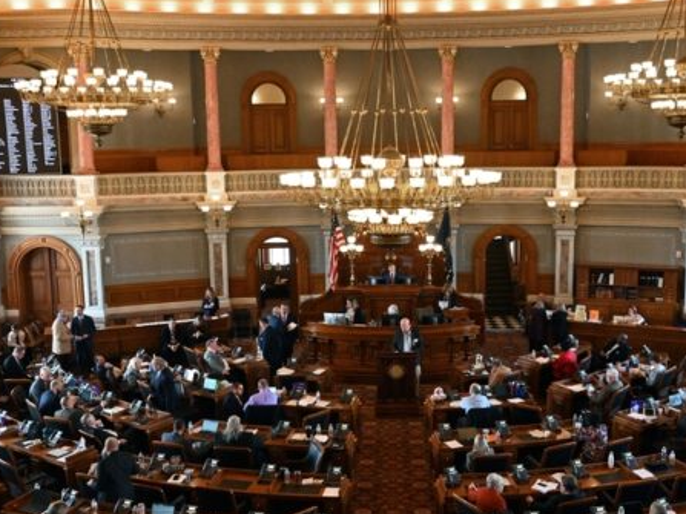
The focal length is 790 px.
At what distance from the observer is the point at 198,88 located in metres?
22.1

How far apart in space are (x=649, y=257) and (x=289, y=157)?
982 cm

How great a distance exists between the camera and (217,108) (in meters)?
20.7

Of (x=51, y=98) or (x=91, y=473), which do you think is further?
(x=51, y=98)

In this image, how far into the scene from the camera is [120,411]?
12226mm

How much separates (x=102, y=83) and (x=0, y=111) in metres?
7.07

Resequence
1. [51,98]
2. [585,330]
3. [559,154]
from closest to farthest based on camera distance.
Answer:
[51,98] → [585,330] → [559,154]

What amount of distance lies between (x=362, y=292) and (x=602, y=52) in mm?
9503

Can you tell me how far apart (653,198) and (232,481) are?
1377 cm

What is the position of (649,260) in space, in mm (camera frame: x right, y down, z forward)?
(7813, 78, 19753)

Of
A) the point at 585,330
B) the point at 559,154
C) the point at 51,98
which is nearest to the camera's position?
the point at 51,98

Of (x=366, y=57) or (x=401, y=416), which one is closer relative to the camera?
(x=401, y=416)

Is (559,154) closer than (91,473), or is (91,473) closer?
(91,473)

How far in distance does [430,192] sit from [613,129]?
14.4 meters

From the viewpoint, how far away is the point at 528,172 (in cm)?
2034

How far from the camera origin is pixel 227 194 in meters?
20.7

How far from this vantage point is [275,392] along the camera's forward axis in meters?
12.0

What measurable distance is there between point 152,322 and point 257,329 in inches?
117

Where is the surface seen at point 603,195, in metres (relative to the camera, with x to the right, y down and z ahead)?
(6.66, -1.57, 19.82)

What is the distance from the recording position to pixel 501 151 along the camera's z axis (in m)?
21.8

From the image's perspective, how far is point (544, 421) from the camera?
441 inches

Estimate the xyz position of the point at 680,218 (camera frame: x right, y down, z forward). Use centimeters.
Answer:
(831, -94, 1906)

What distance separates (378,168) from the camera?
28.0 feet
